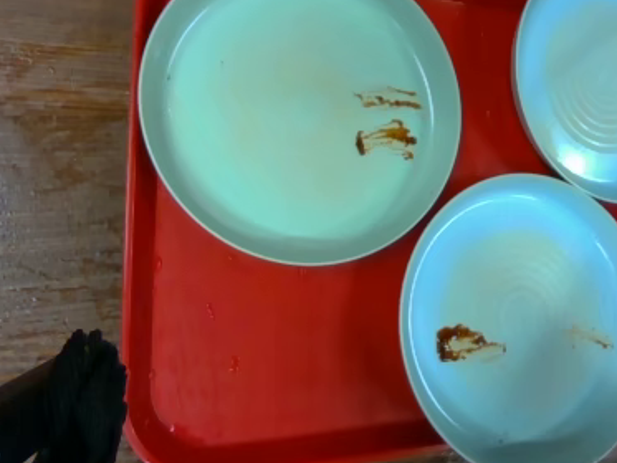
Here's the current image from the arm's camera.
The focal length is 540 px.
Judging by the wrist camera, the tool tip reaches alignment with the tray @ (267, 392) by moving down.
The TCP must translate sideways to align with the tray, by 64 mm left.
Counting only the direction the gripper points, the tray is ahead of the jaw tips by 140 mm.
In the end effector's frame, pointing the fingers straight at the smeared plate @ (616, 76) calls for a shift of 171 mm right and 35 mm down.
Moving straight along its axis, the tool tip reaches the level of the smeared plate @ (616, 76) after 318 mm.
